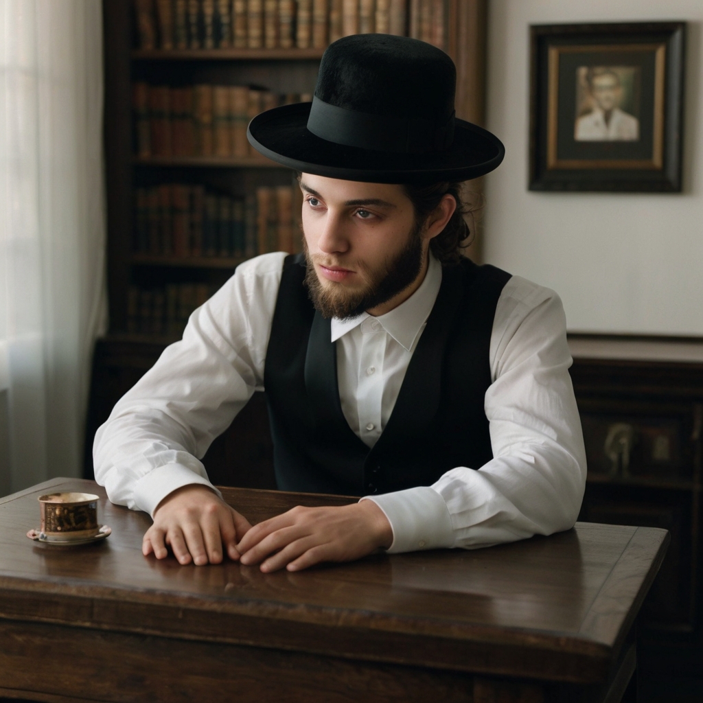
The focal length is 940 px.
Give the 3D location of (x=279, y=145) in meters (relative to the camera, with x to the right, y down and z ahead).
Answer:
(-0.13, -0.38, 1.74)

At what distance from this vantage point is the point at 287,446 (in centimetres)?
207

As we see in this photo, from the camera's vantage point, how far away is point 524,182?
3264 mm

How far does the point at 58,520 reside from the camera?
54.1 inches

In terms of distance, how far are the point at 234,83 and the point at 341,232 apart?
2114 mm

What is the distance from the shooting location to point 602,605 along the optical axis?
1.16 m

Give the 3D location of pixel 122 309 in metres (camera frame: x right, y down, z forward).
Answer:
(-0.86, -0.16, 3.52)

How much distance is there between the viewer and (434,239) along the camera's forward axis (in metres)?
2.10

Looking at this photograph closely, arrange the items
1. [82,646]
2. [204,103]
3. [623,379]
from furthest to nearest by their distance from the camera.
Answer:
[204,103] → [623,379] → [82,646]

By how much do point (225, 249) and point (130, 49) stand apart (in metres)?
0.80

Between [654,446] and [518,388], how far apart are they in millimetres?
1212

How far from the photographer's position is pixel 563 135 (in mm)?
3199

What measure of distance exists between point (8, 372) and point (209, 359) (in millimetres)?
1204

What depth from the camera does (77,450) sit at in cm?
320

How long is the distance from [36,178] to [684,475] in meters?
2.19

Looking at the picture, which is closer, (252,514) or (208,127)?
(252,514)

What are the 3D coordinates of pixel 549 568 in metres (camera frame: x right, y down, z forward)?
(0.28, 0.30, 1.31)

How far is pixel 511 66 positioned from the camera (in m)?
3.25

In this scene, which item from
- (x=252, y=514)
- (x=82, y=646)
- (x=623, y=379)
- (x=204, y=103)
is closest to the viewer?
(x=82, y=646)

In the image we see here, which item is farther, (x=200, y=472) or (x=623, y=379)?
(x=623, y=379)

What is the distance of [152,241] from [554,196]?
1.48 m

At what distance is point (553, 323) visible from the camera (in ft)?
6.20
